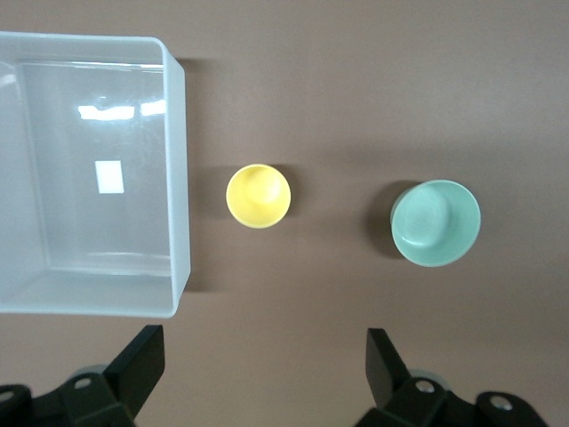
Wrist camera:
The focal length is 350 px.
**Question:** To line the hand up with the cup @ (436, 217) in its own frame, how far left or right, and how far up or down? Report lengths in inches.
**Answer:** Right by 9.0 inches; up by 1.3 inches.

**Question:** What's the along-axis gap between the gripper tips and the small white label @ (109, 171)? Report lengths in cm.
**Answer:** 33.1 centimetres.

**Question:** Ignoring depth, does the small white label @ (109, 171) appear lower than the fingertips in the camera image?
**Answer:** No.

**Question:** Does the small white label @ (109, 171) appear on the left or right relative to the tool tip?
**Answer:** Left.

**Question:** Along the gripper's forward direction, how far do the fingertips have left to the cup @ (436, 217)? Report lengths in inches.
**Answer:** 13.6 inches.

